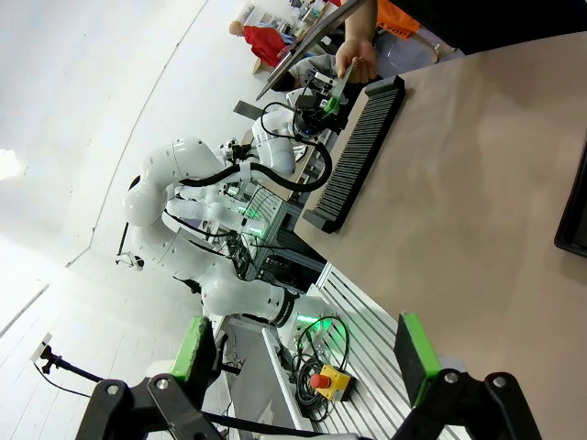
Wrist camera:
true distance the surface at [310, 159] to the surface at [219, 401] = 2.66 m.
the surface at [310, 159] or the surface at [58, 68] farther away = The surface at [58, 68].
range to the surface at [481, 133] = 0.52 m.
